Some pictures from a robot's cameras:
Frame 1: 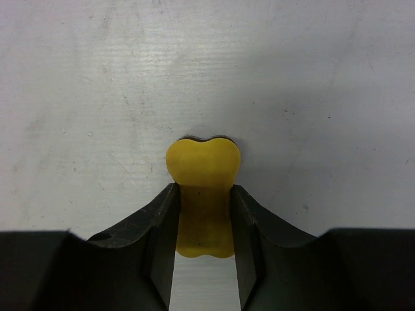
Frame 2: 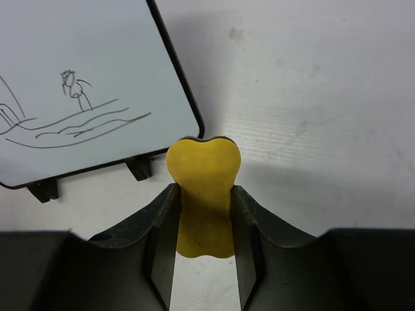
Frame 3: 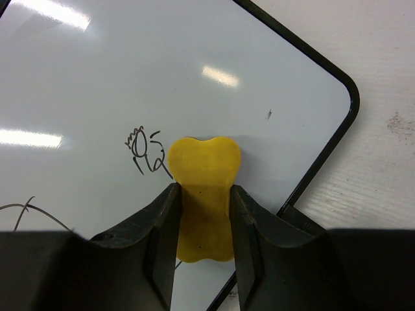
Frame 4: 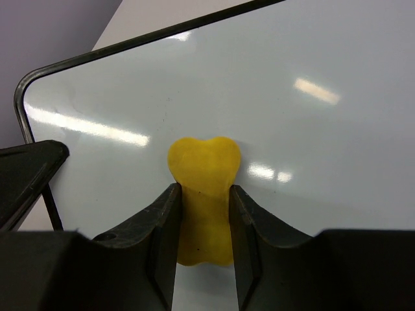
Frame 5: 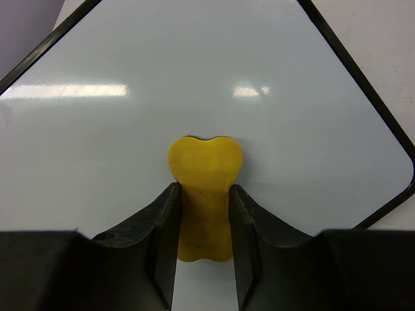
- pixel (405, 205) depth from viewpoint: 7 inches
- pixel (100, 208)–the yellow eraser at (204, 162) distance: 4 inches
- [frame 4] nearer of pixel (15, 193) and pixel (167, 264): Pixel (167, 264)
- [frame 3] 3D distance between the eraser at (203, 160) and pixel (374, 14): 7 inches
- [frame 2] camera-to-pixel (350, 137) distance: 9 inches
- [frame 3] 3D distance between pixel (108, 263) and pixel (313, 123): 6 inches
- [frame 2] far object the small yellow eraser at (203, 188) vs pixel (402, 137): Pixel (402, 137)
